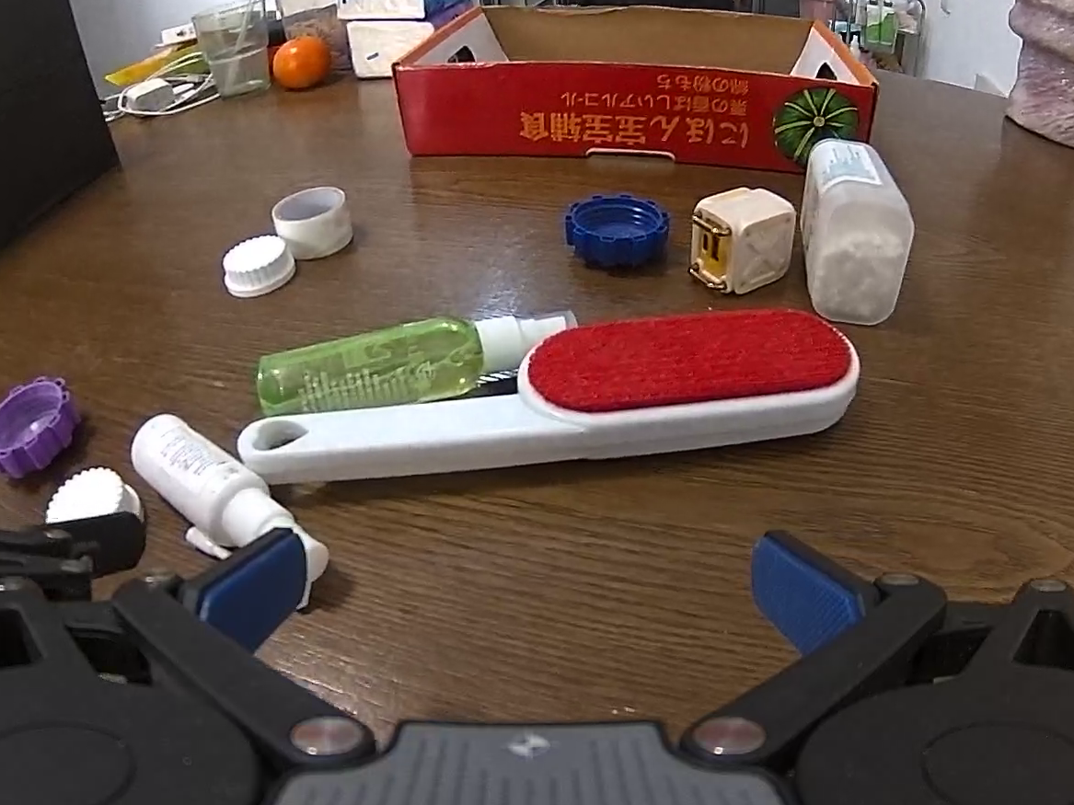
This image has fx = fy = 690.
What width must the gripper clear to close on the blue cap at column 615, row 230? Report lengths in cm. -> It measures about 5.3 centimeters.
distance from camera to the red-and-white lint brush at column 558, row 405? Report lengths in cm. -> About 23.6 centimeters.
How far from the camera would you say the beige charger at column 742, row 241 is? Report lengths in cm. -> I'd estimate 30.5 centimeters.
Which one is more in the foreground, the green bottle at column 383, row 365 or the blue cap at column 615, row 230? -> The green bottle is closest.
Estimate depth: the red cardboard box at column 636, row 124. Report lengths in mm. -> The red cardboard box at column 636, row 124 sits about 433 millimeters away.
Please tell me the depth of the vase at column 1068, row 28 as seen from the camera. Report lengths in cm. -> About 43.8 centimeters from the camera.
